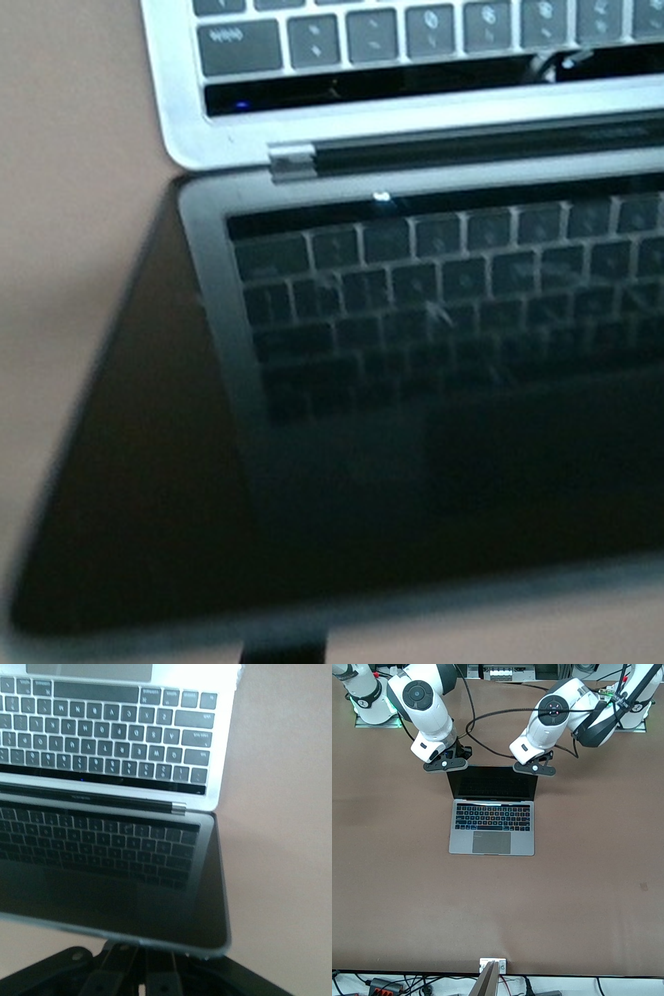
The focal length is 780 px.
From where the picture was taken, the spot at column 345, row 275 is about 180 millimetres away.
Of the spot at column 175, row 163 and the lid located at column 554, row 390, the shallower in depth is the lid located at column 554, row 390.
Seen from the camera, the spot at column 471, row 171 lies at a depth of 250 millimetres.
Of the spot at column 117, row 369 and the spot at column 341, row 3, the one with the larger depth is the spot at column 341, row 3.
Seen from the camera, the spot at column 43, row 145 lies at a depth of 260 millimetres.
